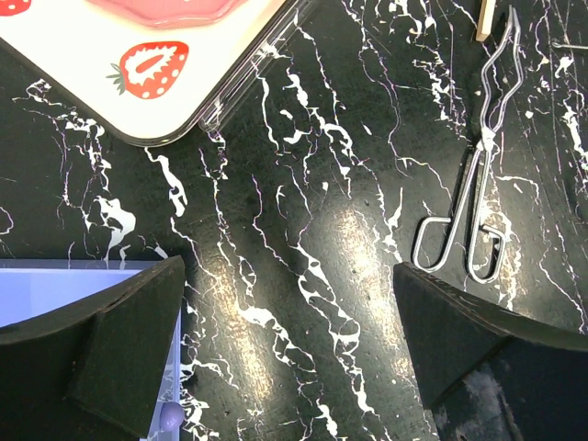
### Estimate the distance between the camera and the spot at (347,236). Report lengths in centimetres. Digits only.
30.1

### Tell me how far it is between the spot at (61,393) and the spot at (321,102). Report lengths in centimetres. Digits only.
27.6

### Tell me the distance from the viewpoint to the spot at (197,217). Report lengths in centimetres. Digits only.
29.5

